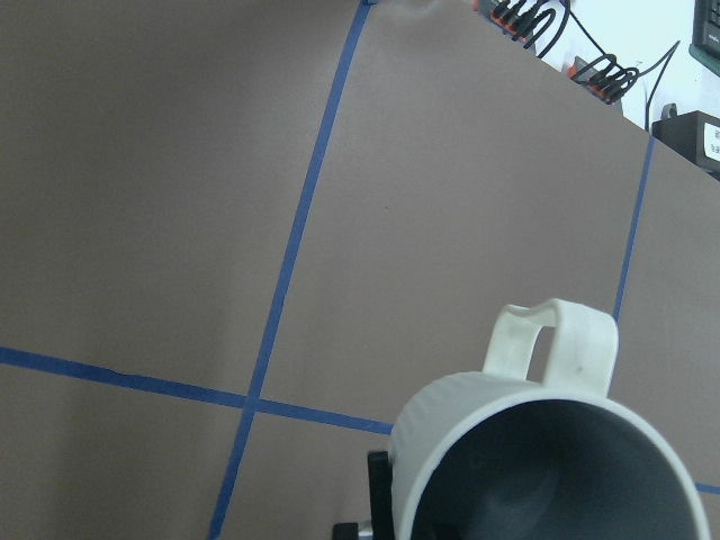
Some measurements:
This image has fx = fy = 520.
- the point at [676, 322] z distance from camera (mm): 658
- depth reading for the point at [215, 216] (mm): 390
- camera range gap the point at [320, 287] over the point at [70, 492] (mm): 85
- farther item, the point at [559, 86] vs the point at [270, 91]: point at [559, 86]
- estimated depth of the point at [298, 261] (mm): 421
